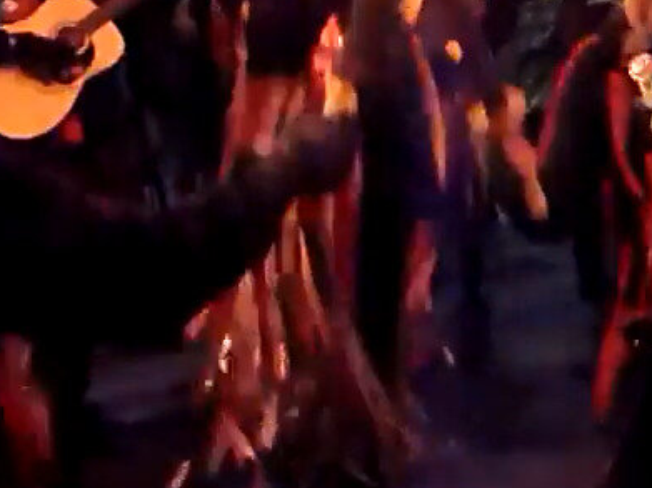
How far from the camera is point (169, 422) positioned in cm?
629

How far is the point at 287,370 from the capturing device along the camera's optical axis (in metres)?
5.19

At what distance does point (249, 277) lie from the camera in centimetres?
515

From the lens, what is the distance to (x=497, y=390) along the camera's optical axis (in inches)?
251

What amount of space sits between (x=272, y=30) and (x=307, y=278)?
722 mm

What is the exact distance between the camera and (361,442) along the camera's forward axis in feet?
17.4

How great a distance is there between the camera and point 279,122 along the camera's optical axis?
16.7 feet

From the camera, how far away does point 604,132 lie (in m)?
3.54

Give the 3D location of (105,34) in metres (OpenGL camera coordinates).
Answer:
(-0.66, 0.64, -5.39)

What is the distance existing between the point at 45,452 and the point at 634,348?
140 centimetres

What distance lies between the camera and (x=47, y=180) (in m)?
2.29

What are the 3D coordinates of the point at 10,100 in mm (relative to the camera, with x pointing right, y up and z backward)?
(-896, 416, -5177)

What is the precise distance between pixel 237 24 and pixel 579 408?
1.81m

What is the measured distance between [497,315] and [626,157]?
3.93m

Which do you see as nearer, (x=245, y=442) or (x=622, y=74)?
(x=622, y=74)

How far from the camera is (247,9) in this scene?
5.11 m

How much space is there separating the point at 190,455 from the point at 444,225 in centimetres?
126

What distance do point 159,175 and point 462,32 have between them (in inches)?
85.4

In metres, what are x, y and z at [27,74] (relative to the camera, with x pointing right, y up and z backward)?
(-0.84, 0.49, -5.14)

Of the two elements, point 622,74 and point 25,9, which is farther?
point 25,9
